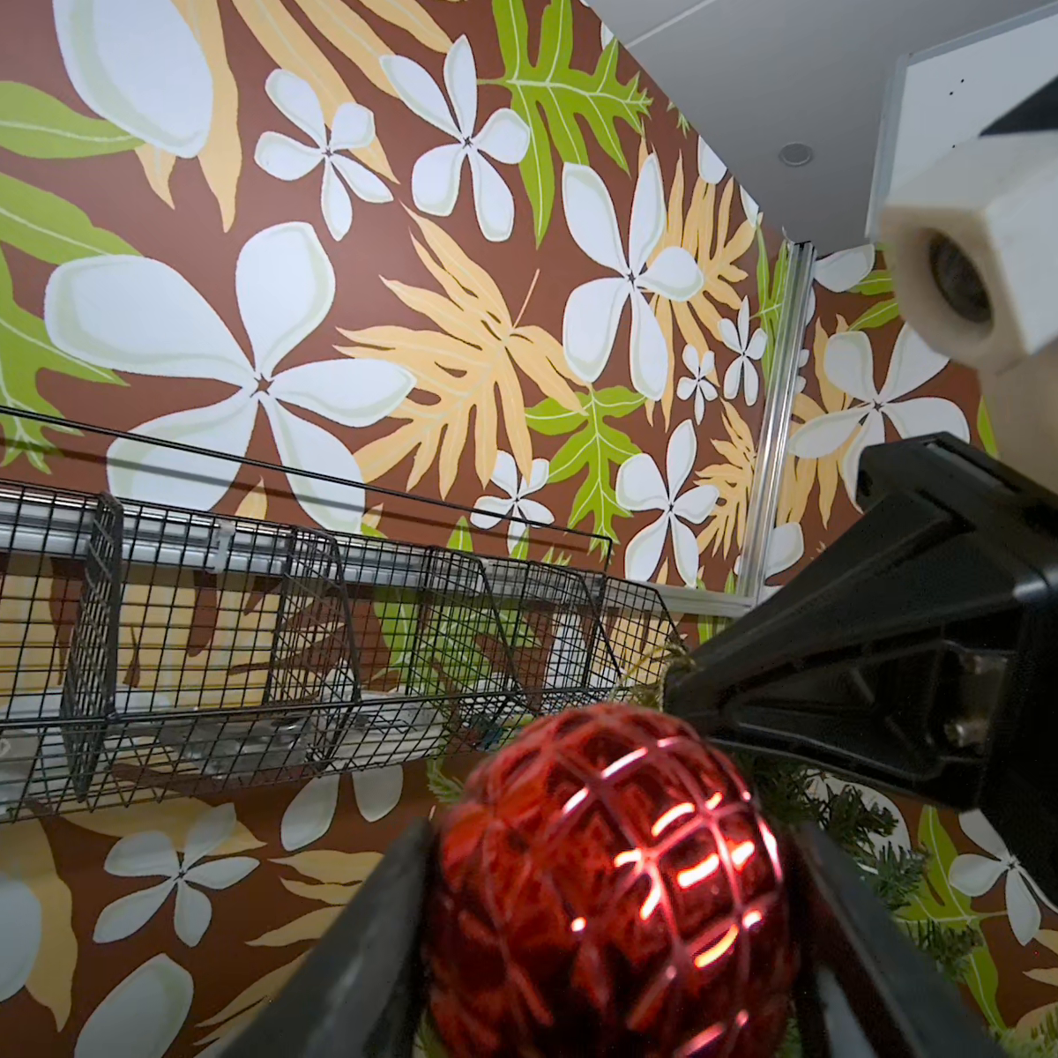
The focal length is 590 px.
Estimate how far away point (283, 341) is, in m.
0.431
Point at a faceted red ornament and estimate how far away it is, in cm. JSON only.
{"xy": [607, 938], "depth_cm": 6.5}
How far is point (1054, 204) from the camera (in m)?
0.089
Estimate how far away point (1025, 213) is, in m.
0.089
